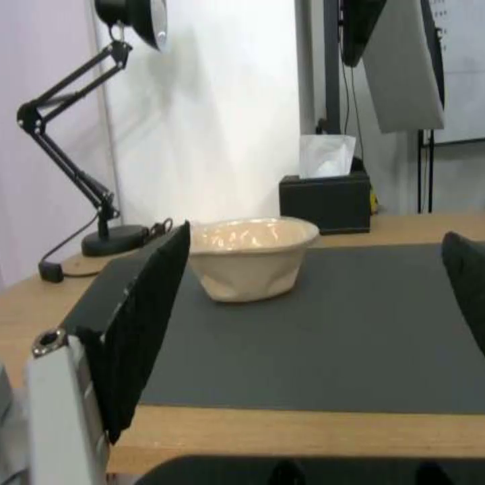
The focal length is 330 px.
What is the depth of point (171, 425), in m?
0.29
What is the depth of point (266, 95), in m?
0.84
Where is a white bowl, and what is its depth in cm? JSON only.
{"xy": [246, 260], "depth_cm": 42.5}
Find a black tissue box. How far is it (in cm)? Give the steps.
Pixel: (334, 203)
Endpoints: (280, 206), (369, 201)
Size in pixels = √((369 - 280)² + (206 - 201)²) = 89 px
Physical size ≈ 19.5 cm
Distance from the camera = focal length × physical size / size in pixels = 330 × 19.5 / 89 = 72.3 cm
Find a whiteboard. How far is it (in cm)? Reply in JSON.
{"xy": [484, 31], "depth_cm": 245.0}
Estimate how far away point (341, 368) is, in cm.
33.9
